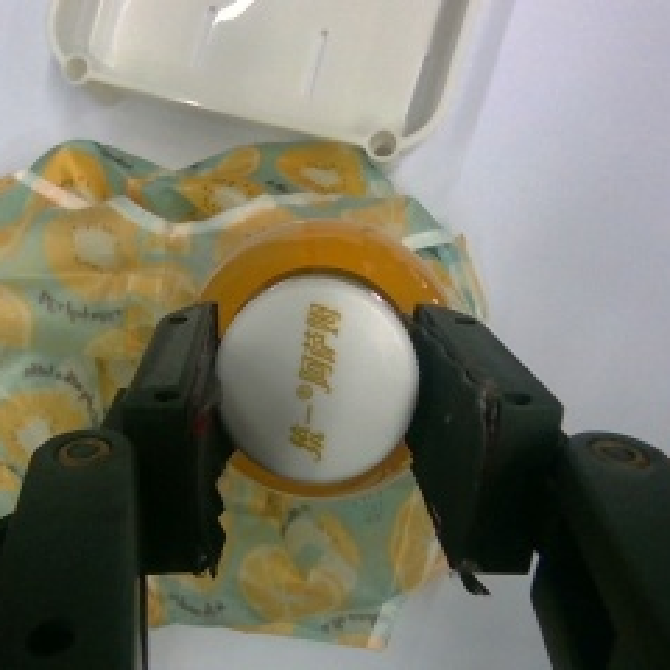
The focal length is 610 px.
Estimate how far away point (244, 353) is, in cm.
9.7
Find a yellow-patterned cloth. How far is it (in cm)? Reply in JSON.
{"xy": [96, 235], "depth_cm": 26.3}
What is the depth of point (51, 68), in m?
0.355
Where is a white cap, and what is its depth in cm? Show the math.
Location: (319, 372)
Edge pixels: (316, 274), (316, 481)
Size in the image = 481 - 274 = 207 px
Real size ~ 3.3 cm
Distance = focal length * real size / size in the image = 610 * 3.3 / 207 = 9.7 cm
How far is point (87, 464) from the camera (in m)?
0.072
